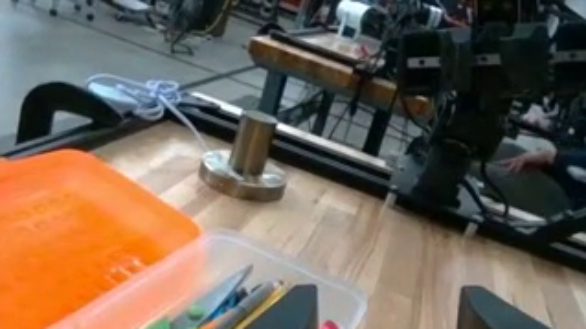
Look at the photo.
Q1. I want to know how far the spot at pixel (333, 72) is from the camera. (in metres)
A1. 1.78 m.

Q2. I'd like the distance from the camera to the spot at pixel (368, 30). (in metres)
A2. 2.50 m.

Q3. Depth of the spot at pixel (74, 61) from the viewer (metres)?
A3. 4.23 m.

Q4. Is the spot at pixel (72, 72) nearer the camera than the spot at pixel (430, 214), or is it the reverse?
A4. The spot at pixel (430, 214).

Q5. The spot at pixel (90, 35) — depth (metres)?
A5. 5.07 m.

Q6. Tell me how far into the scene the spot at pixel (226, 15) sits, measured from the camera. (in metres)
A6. 5.36 m.

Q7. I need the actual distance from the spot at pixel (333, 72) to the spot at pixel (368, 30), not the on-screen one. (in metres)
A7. 0.79 m.

